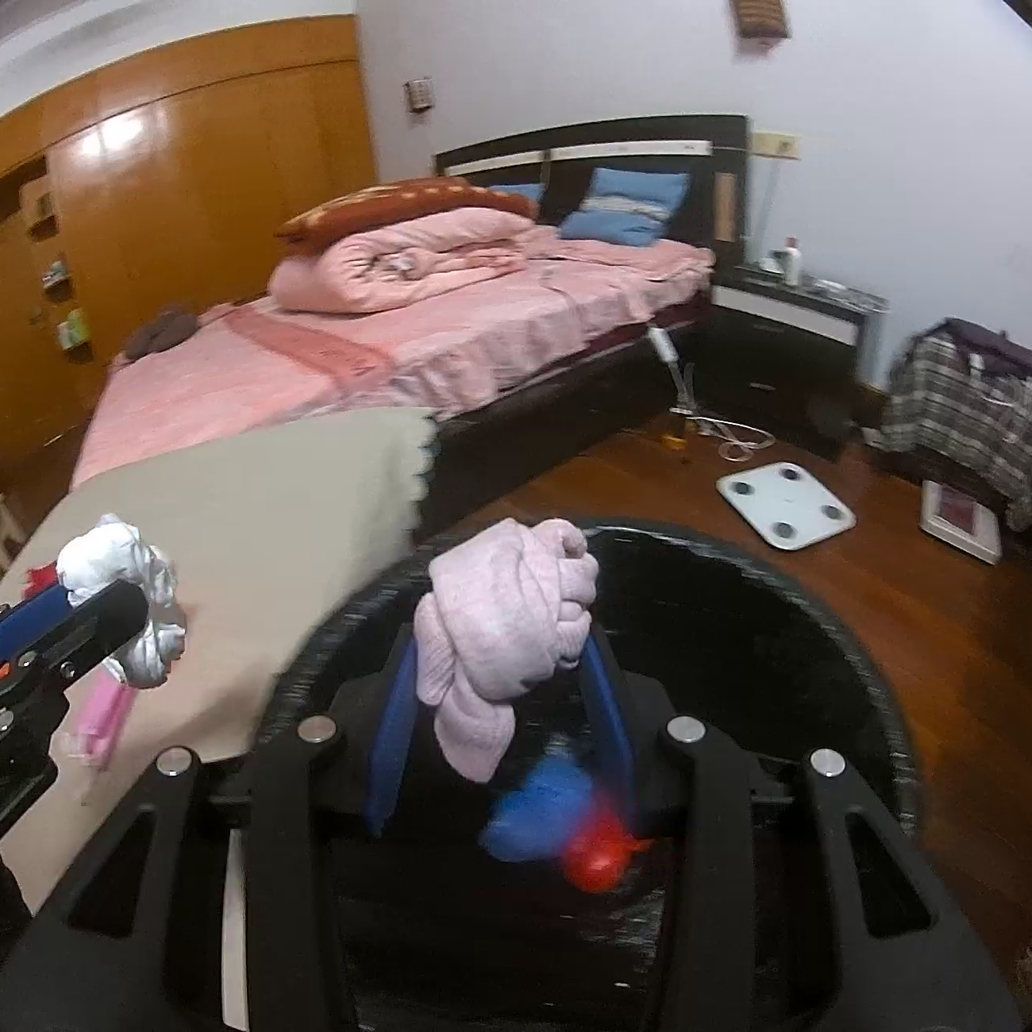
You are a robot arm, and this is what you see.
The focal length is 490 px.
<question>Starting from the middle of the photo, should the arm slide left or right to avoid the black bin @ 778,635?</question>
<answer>left</answer>
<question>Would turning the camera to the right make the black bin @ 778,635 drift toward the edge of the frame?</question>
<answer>no</answer>
